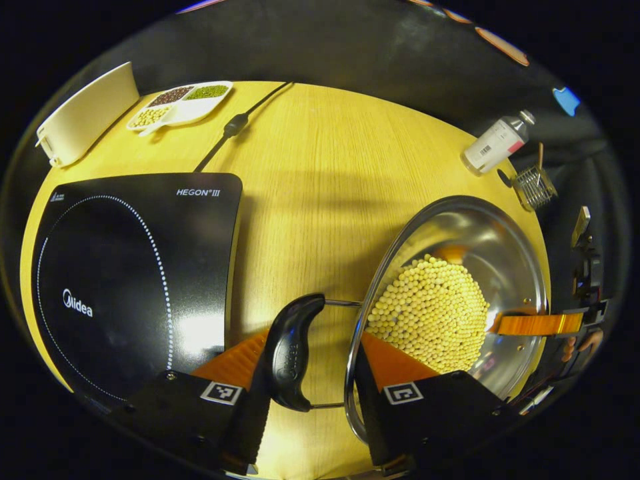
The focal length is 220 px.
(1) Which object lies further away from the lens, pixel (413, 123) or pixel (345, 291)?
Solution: Pixel (413, 123)
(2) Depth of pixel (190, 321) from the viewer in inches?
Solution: Approx. 3.8in
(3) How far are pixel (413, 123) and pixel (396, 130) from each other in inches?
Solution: Approx. 2.9in
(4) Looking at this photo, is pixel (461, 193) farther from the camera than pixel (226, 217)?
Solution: Yes
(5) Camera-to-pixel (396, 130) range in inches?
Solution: Approx. 11.4in
